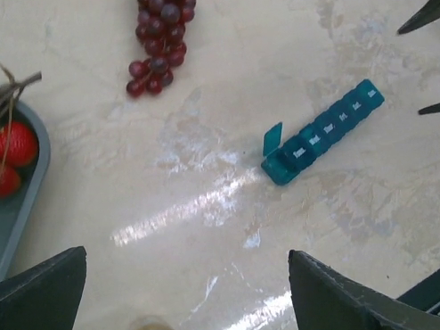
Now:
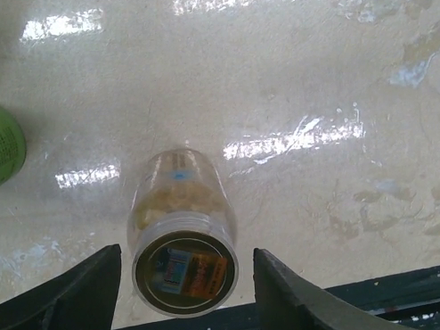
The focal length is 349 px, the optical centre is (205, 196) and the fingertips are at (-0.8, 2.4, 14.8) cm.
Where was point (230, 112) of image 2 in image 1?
[167, 288]
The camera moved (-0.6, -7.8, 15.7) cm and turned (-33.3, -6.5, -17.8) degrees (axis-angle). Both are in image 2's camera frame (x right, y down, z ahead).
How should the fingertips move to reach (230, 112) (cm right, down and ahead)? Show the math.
Same point in image 1: (167, 288)
Lens distortion: small
Without the rotation = (167, 288) rotated by (33.3, 6.5, 17.8) degrees = (213, 72)
Disparity in y = 72 − 112 = -40 px
Pixels from centre = 72 − 196 = -124 px
Depth = (focal length × move down − pixels from centre × move ahead) ÷ disparity = (349 × (-7.8) − (-124) × 15.7) ÷ (-40) = (-2722.2 − (-1946.8)) ÷ (-40) = -775.4 ÷ (-40) = 19.4 cm
Right of the camera = (x − centre x) × depth ÷ focal length = (230 − 205) × 19.4 ÷ 349 = 1.4 cm
Down from the camera = (y − centre y) × depth ÷ focal length = (112 − 196) × 19.4 ÷ 349 = -4.7 cm
From the fingertips = (right, down, depth) − fingertips = (1.4, -4.7, 19.4) − (-0.8, 2.4, 14.8) = (2.2, -7.1, 4.6) cm
If I closed now, would that point be between the fingertips? no
